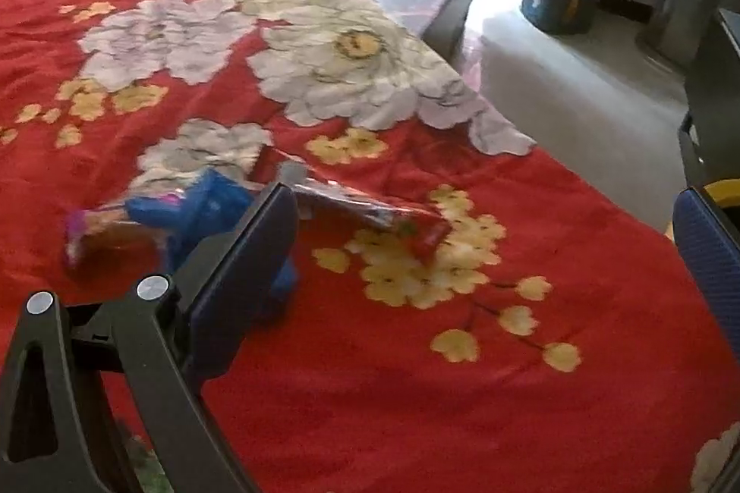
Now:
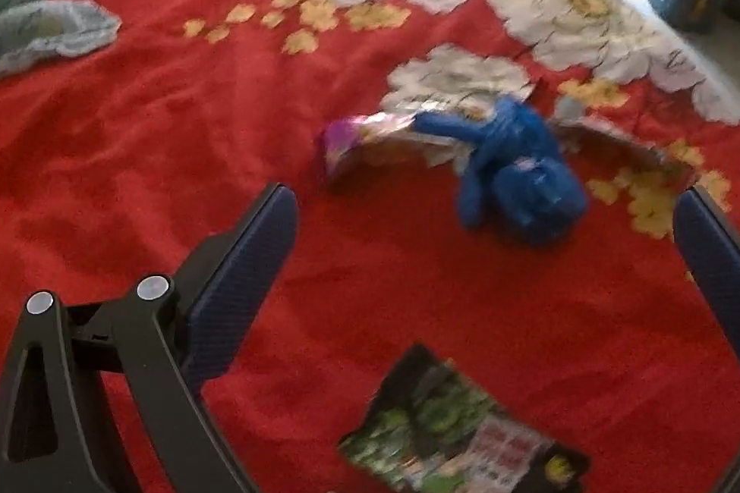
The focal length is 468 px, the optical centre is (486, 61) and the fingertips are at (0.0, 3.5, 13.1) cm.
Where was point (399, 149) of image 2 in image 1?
[130, 233]
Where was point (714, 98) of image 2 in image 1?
[498, 127]
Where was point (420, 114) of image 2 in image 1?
[130, 201]
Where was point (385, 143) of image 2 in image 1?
[109, 231]
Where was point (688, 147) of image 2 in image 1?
[454, 192]
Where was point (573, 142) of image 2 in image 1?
[302, 208]
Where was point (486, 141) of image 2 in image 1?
[178, 223]
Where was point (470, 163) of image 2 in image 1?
[168, 247]
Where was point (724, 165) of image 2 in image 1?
[499, 207]
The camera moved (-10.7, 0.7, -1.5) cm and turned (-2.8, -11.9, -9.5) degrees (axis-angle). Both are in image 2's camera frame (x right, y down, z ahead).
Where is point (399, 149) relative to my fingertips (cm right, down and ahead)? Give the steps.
Same point in image 1: (130, 233)
Lens distortion: too large to triangulate
Depth by eye ≈ 21.3 cm
Right of the camera ≈ -4.1 cm
Down from the camera ≈ 4.1 cm
Offset = (right, down, depth) - fingertips = (-4.1, 4.1, 21.3) - (0.0, 3.5, 13.1) = (-4.1, 0.6, 8.2) cm
If I closed now, would that point be between the fingertips? no
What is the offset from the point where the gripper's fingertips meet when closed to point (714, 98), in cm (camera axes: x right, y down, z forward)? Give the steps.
Same point in image 1: (498, 127)
Lens distortion: too large to triangulate
Depth by eye ≈ 32.7 cm
Right of the camera ≈ 17.5 cm
Down from the camera ≈ 2.9 cm
Offset = (right, down, depth) - fingertips = (17.5, 2.9, 32.7) - (0.0, 3.5, 13.1) = (17.5, -0.6, 19.6) cm
If I closed now, would that point be between the fingertips? no
